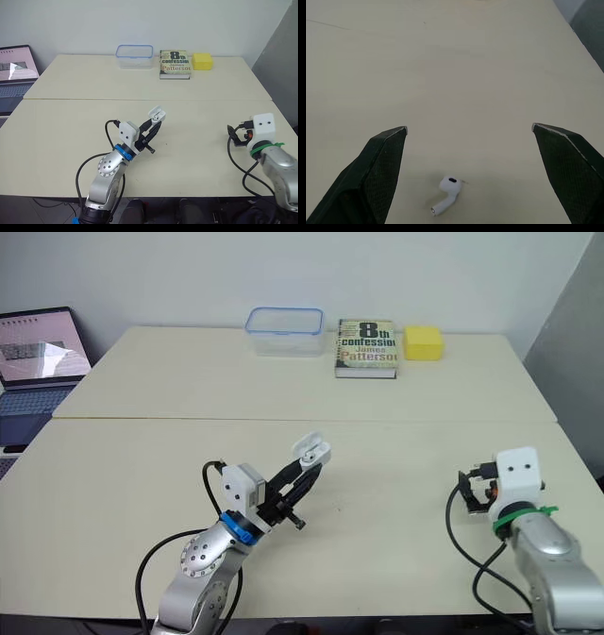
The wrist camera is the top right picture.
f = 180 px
**Report the depth value at the white earbud at (451, 188). [mm]**
~152 millimeters

**50 millimeters — is the point at (386, 137) closer than that to the camera? Answer yes or no.**
No

**How far back from the lens is the point at (388, 157)? [mm]**
~75 millimeters

